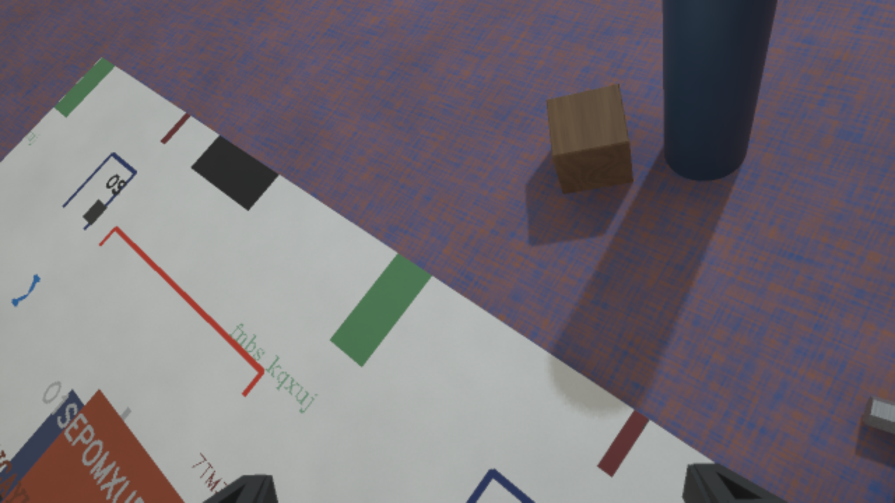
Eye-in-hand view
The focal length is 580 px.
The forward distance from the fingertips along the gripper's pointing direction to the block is 0.12 m.
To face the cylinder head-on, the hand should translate 0.07 m right and 0.06 m up.
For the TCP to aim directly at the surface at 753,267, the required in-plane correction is 0.09 m right and 0.00 m up.
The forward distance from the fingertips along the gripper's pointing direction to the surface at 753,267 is 0.09 m.
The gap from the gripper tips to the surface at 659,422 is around 0.09 m.
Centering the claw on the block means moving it 0.04 m right and 0.04 m up.
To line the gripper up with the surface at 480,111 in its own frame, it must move 0.04 m up.
